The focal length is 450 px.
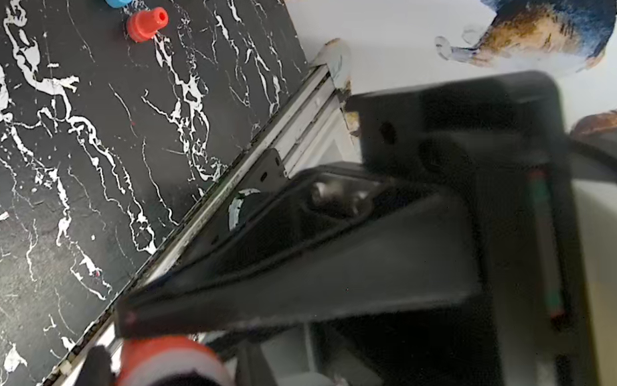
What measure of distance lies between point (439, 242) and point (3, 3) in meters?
0.334

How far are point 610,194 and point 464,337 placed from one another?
0.047 meters

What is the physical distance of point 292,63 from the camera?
0.635 metres

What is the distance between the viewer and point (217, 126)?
49.1 cm

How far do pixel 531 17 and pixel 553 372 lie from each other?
54.2 cm

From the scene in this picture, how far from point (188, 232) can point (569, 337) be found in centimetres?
35.9

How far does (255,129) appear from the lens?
553 mm

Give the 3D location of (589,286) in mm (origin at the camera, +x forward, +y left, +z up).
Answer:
(132, -62, -18)

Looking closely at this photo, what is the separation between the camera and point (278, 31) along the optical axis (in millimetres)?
606

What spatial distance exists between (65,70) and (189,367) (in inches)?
12.70

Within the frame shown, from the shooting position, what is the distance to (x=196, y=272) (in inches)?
4.81

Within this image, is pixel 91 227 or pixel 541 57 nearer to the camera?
pixel 91 227

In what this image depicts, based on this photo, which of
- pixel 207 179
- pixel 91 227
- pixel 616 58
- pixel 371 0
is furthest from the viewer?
pixel 371 0

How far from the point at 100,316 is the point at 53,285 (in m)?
0.052

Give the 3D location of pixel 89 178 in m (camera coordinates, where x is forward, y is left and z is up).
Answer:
(0.348, 0.183, 0.009)

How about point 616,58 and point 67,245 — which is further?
point 616,58

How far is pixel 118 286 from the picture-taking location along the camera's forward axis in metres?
0.375

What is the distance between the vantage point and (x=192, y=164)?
45.6cm

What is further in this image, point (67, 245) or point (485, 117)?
point (67, 245)

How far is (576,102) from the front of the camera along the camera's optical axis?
0.622 m

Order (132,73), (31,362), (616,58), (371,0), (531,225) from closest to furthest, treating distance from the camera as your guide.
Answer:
(531,225) < (31,362) < (132,73) < (616,58) < (371,0)

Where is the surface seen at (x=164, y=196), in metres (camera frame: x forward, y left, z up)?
(0.422, 0.139, -0.004)

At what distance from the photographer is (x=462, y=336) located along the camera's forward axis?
0.129 meters
